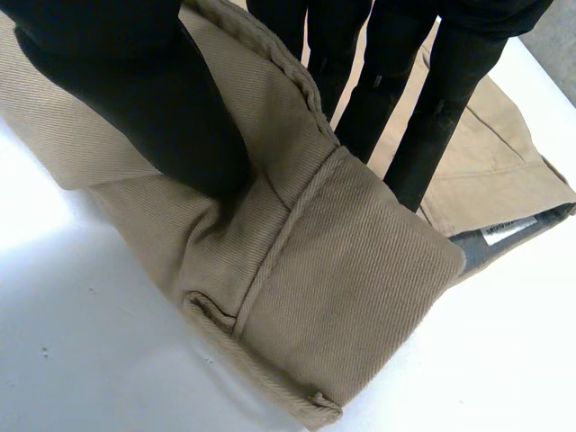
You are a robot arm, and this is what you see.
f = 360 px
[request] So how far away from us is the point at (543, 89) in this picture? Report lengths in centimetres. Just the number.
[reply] 53.9
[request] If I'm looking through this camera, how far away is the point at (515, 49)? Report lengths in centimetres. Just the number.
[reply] 56.8
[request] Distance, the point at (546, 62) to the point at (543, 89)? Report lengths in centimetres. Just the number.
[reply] 8.0
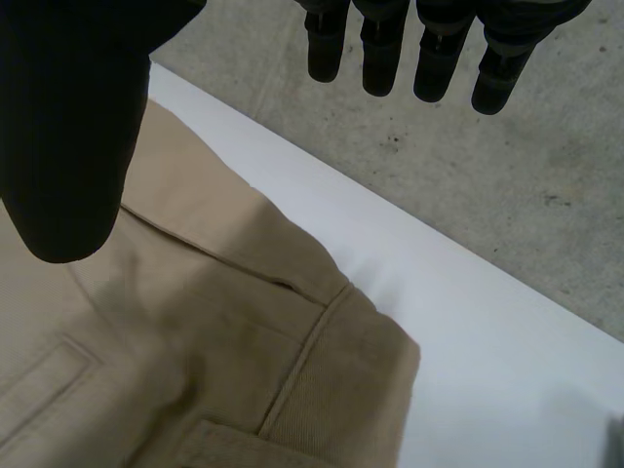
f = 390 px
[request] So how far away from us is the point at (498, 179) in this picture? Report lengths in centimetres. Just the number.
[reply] 48.0
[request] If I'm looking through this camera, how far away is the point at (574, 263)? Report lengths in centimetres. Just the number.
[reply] 47.1
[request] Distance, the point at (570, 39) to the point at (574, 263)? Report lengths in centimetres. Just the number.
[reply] 25.9
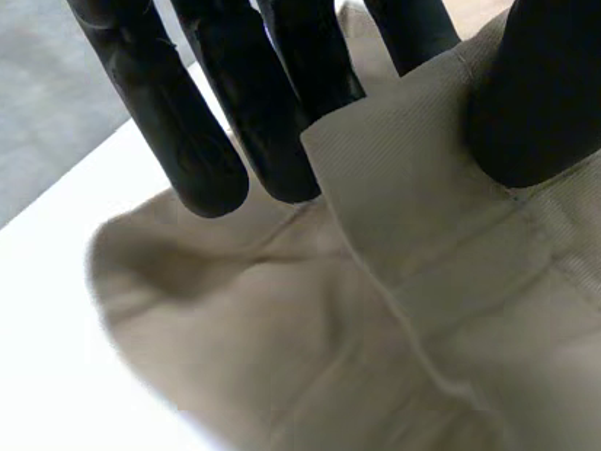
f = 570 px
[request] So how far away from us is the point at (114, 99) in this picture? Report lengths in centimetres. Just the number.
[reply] 57.2
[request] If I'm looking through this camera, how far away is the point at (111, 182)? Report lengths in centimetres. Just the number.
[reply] 49.4
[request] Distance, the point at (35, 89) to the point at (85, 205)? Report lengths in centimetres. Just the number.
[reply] 13.2
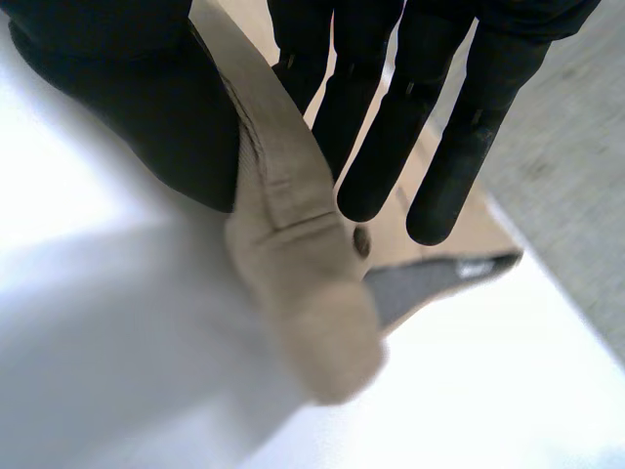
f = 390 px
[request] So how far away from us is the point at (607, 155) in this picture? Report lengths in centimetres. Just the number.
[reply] 47.7
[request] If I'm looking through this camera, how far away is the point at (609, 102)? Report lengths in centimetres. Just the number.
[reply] 46.9
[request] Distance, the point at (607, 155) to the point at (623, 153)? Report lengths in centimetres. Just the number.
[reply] 1.5
